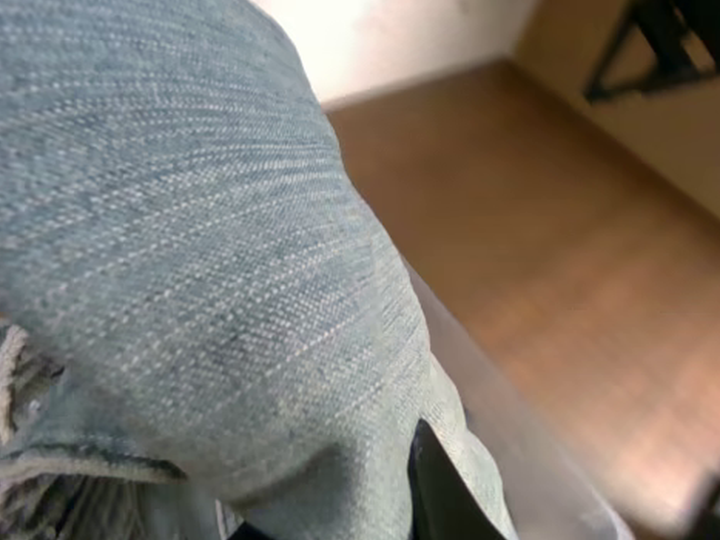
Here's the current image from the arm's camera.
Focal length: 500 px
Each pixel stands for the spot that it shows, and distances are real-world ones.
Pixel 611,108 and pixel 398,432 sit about 104 cm from each other.
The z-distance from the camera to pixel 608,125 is 96 cm.
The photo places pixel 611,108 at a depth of 94 cm.
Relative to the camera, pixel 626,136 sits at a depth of 94 cm.
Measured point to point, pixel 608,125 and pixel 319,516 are 107 cm apart.
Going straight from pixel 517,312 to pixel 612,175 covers 41 cm.
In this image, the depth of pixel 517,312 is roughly 65 cm.
